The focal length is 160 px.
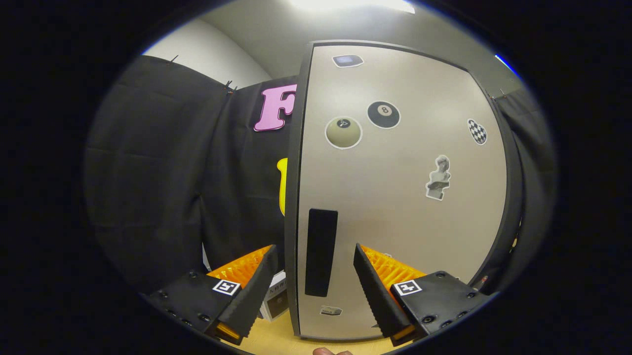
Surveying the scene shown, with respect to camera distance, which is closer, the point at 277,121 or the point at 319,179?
the point at 319,179

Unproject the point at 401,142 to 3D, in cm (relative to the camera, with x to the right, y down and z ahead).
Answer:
(9.8, -5.8, 17.4)

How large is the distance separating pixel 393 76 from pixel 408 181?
0.604 feet

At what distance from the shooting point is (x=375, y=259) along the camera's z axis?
0.113 meters

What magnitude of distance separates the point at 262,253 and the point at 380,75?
298 mm

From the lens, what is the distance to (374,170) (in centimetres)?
18.1

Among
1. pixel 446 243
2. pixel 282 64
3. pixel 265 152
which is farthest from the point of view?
pixel 282 64

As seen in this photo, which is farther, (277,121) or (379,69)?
(277,121)

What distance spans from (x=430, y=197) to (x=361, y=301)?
0.675 ft

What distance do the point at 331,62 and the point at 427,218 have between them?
303 mm

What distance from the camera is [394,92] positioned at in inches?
6.85

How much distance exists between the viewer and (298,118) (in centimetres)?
19.8

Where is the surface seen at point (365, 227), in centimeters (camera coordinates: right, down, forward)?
(5.3, 6.0, 18.2)

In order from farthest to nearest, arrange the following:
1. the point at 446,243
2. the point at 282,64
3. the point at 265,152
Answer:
the point at 282,64
the point at 265,152
the point at 446,243

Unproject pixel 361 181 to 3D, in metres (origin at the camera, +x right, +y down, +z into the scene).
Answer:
(0.047, -0.004, 0.183)

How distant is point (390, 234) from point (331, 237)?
7.4cm

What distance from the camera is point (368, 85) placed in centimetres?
18.1

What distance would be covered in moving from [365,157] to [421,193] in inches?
3.44

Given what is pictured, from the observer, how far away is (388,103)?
17.6 centimetres

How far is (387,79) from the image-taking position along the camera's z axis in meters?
0.175

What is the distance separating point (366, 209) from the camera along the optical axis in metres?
0.182

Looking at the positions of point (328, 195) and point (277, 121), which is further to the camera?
point (277, 121)

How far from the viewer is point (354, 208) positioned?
0.185m
